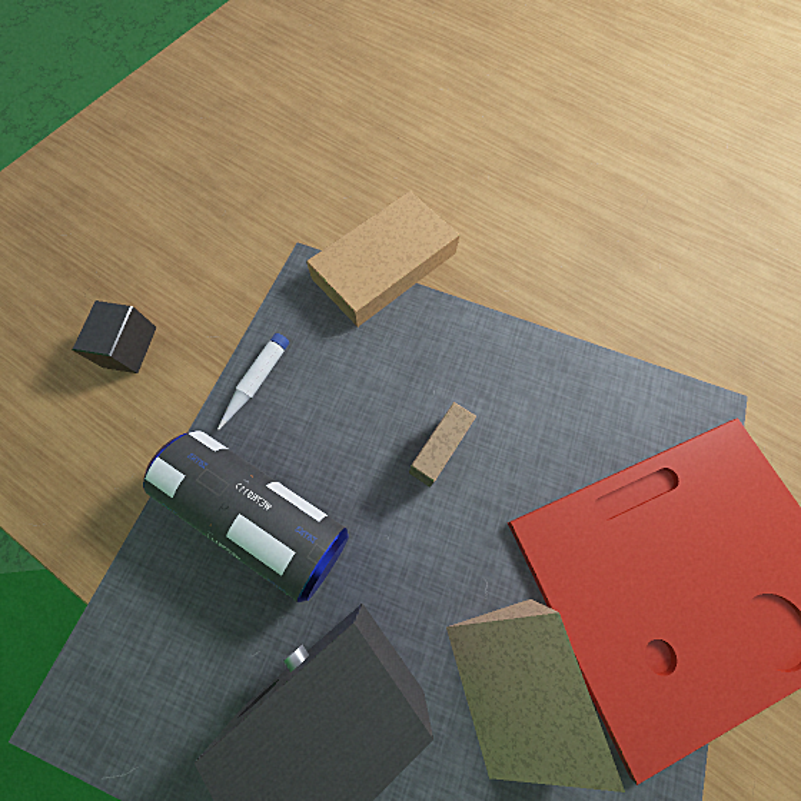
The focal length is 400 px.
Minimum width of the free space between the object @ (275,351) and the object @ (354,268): 54 mm
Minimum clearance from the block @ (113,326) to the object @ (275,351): 86 mm
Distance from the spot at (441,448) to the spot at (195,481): 161 mm
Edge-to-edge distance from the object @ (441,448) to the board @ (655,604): 62 mm
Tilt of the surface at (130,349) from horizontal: 90°
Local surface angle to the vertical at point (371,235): 90°
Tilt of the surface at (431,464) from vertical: 90°
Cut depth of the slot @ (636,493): 6 mm
